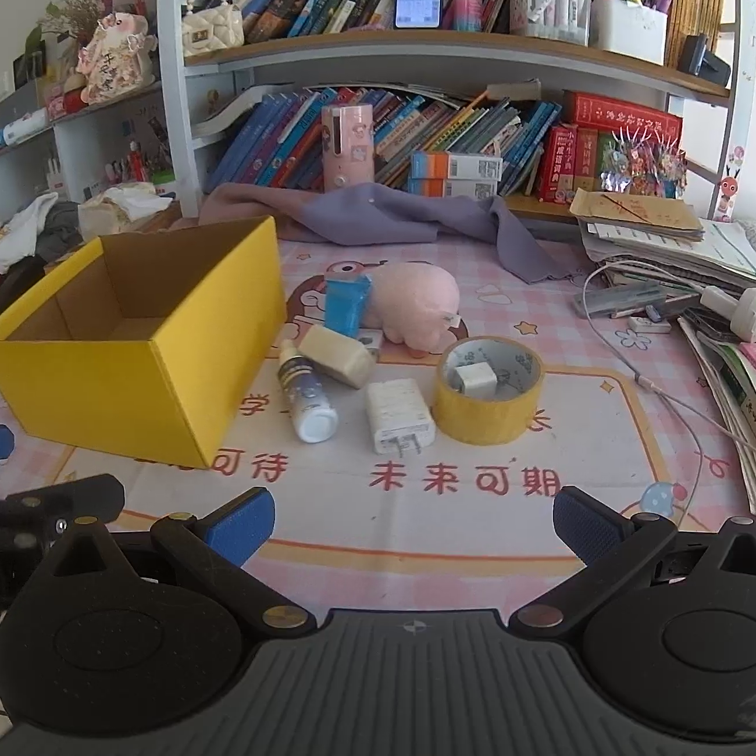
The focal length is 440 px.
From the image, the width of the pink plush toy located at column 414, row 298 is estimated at 8.1 cm.
